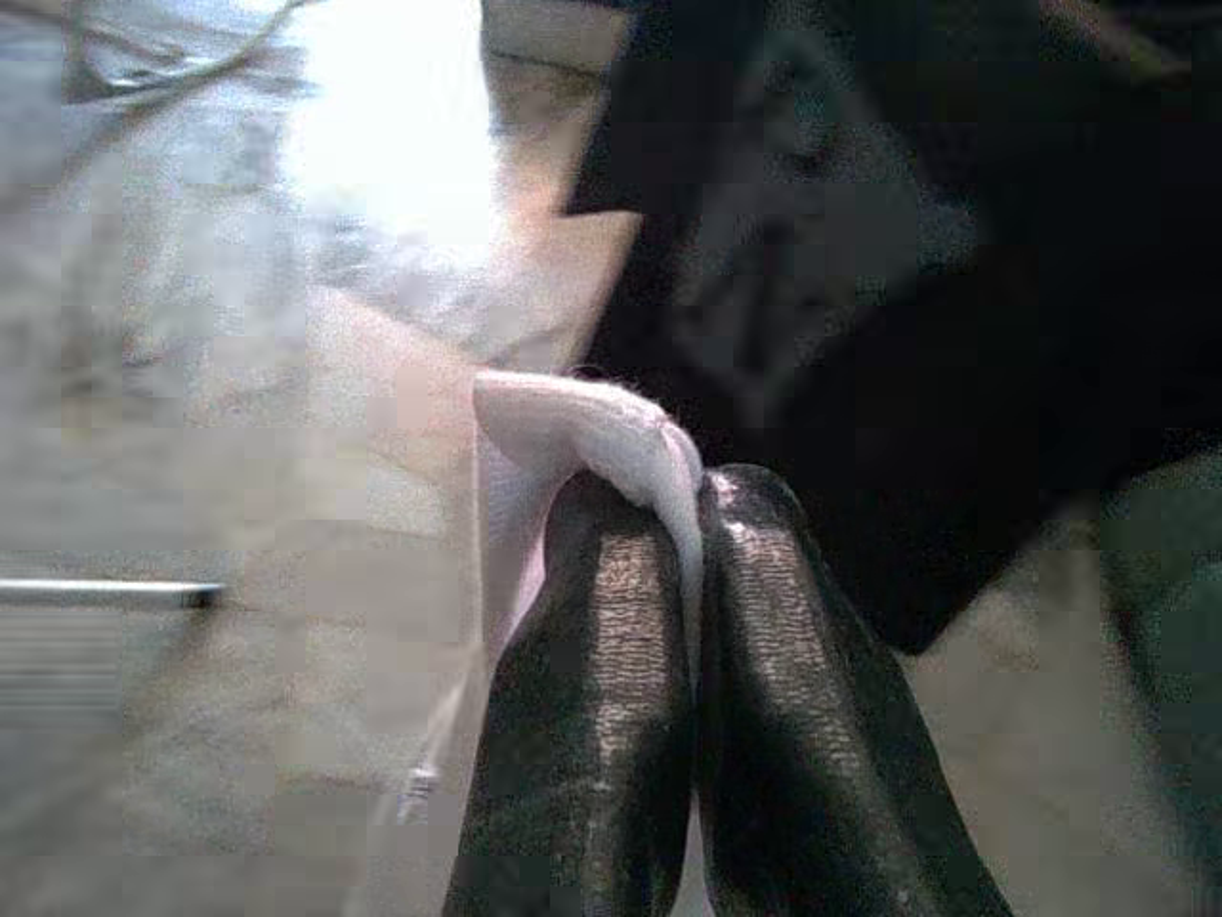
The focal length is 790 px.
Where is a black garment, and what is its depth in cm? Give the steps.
Location: (608, 660)
Edge pixels: (491, 689), (691, 731)
Apparent size = sqrt((691 - 491)**2 + (731 - 689)**2) = 204 px
Actual size ~ 1.6 cm
Depth = focal length * actual size / apparent size = 790 * 1.6 / 204 = 6.2 cm
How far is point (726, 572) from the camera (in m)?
0.07
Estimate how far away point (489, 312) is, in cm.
106.2
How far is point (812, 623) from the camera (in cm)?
6.5
